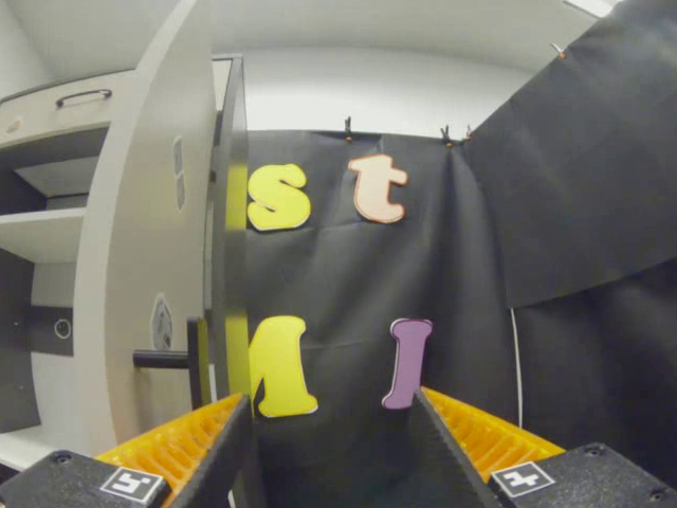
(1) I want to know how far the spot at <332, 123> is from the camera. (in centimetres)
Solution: Approximately 120 centimetres
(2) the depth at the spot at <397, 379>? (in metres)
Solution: Approximately 0.81 metres
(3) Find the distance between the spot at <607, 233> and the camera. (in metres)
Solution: Approximately 0.60 metres
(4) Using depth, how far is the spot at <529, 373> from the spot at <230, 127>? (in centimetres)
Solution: Approximately 95 centimetres
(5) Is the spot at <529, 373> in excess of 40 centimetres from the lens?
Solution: Yes
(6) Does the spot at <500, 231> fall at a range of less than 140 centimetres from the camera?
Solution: Yes
